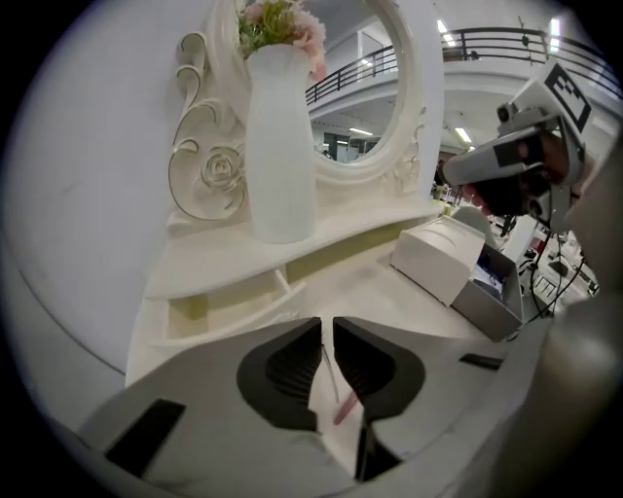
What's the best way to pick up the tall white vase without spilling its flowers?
Grip its body gently, keep upright
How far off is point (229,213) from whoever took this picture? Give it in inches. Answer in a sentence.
From the look of it, point (229,213) is 8.6 inches from the camera.
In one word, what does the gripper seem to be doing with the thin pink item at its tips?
Grasping
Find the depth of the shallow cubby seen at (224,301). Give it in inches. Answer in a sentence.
The shallow cubby seen at (224,301) appears at a camera distance of 7.5 inches.
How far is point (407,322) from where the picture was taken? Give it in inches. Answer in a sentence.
Point (407,322) appears at a camera distance of 7.3 inches.
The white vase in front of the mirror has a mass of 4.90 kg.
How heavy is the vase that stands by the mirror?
The vase has a mass of 4.90 kg.
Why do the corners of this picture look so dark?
Wide fisheye lens vignetting
